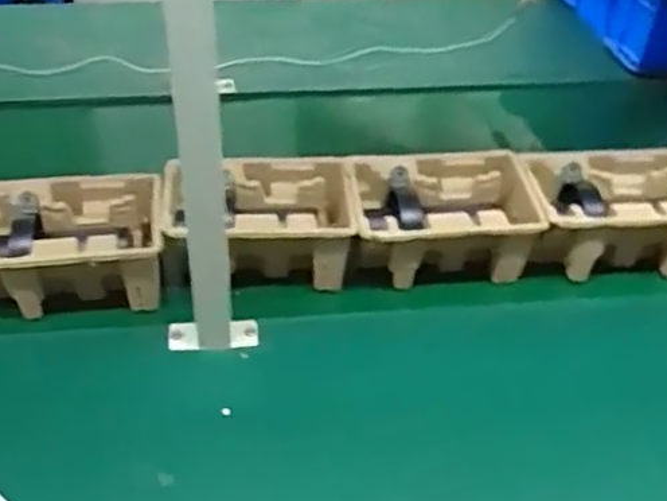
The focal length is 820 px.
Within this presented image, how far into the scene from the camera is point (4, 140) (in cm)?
121.1

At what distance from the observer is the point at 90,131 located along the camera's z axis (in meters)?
1.245

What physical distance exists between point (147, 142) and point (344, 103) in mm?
328

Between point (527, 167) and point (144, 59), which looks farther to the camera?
point (144, 59)

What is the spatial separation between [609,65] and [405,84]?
0.354m

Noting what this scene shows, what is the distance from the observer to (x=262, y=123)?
136.3 centimetres

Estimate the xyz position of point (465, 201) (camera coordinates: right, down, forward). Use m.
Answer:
(0.165, -0.060, 1.028)

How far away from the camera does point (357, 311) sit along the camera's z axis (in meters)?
0.982

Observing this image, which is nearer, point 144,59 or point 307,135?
point 144,59

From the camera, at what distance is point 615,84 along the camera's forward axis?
1391 mm

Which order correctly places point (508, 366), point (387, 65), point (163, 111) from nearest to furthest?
1. point (508, 366)
2. point (163, 111)
3. point (387, 65)

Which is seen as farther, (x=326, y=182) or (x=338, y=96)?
(x=338, y=96)

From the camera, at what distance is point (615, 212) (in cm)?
97.8

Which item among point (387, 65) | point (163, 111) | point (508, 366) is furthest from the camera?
point (387, 65)

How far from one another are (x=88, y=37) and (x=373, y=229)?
2.092ft

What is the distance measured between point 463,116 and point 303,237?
63.8cm

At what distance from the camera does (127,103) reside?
1.242 meters

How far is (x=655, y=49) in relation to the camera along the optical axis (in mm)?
1351

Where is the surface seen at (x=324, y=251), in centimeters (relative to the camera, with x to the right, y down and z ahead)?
(-1.1, 0.1, 97.1)

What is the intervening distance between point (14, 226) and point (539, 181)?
2.107 ft

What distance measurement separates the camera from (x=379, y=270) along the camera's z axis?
1008 millimetres

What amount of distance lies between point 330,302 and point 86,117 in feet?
1.699

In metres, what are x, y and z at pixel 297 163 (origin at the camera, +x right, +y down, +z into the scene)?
(-0.044, -0.106, 1.012)
